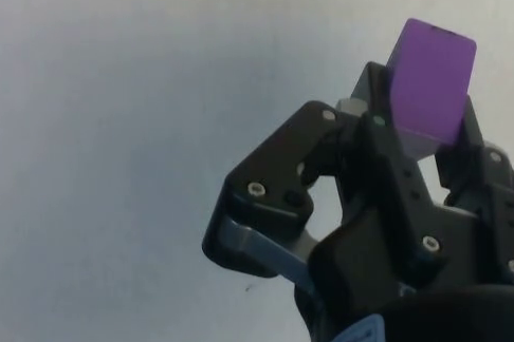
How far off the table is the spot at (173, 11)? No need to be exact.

~0 cm

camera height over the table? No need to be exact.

~37 cm

